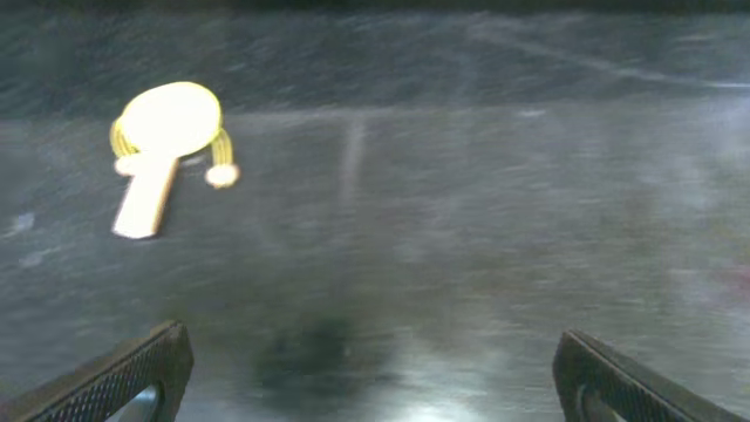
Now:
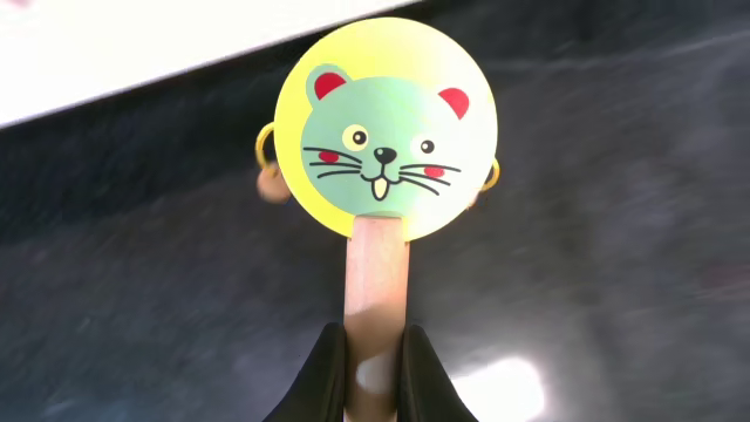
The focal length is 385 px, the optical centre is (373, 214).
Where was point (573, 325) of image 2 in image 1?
[621, 265]
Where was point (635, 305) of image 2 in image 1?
[670, 261]
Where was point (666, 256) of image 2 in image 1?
[694, 228]
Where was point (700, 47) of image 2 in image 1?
[721, 85]
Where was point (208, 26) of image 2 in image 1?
out of view
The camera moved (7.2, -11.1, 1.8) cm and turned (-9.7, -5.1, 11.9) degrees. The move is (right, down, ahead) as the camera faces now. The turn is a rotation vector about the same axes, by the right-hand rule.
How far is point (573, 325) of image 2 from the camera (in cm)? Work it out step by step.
Same point in image 1: (621, 265)
Lens distortion: small
With the camera's turn undone = (621, 265) rotated by (9.7, 5.1, -11.9) degrees = (672, 142)
Disparity in y = 142 − 325 = -183 px
Pixels from centre = 142 − 214 = -72 px
Depth = (focal length × move down − pixels from centre × move ahead) / disparity = (385 × (-11.1) − (-72) × 1.8) / (-183) = (-4273.5 − (-129.6)) / (-183) = -4143.9 / (-183) = 22.6 cm
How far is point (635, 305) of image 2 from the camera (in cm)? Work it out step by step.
Same point in image 1: (670, 261)
Lens distortion: small
With the camera's turn undone = (670, 261) rotated by (9.7, 5.1, -11.9) degrees = (728, 126)
Disparity in y = 126 − 305 = -179 px
Pixels from centre = 126 − 214 = -88 px
Depth = (focal length × move down − pixels from centre × move ahead) / disparity = (385 × (-11.1) − (-88) × 1.8) / (-179) = (-4273.5 − (-158.4)) / (-179) = -4115.1 / (-179) = 23.0 cm
